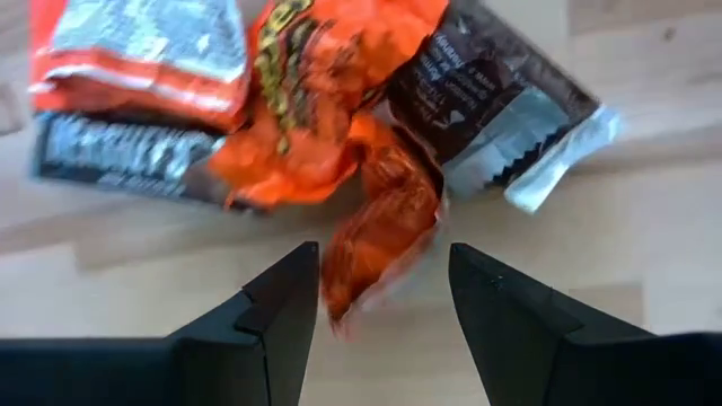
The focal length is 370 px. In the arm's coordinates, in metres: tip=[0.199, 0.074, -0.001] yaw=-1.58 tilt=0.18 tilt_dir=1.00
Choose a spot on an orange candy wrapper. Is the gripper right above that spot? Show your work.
Orange candy wrapper: at (378, 230)
Spot straight below the gripper: (395, 263)
Offset right in the picture ≈ -0.005 m
Offset up in the picture ≈ 0.011 m
Picture right, in the arm's axes = (cos(yaw), sin(yaw)) = (cos(-1.58), sin(-1.58)) = (-0.009, -1.000)
Picture up, in the arm's axes = (-sin(yaw), cos(yaw)) = (1.000, -0.009)
Move = offset right × picture right + offset up × picture up = -0.005 × (-0.009, -1.000) + 0.011 × (1.000, -0.009) = (0.011, 0.005) m
Goal = tip + move = (0.199, 0.074) + (0.011, 0.005) = (0.210, 0.079) m
Distance to move = √(0.011² + 0.005²) = 0.012 m
Lined up (within 0.02 m)? 0.012 < 0.02, so yes
